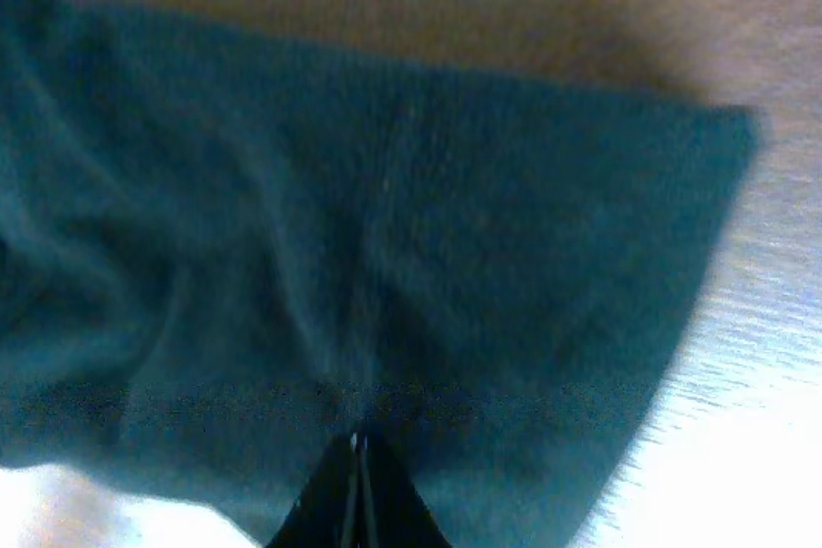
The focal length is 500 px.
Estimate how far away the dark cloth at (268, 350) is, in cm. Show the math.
True span ≈ 14.1 cm
Endpoints: (240, 526), (319, 48)
Span in pixels = √((319 - 240)² + (526 - 48)²) = 484 px
Depth = focal length × true span / span in pixels = 500 × 14.1 / 484 = 14.6 cm
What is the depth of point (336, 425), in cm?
13.5
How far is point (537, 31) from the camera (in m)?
0.107
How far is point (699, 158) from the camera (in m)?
0.100
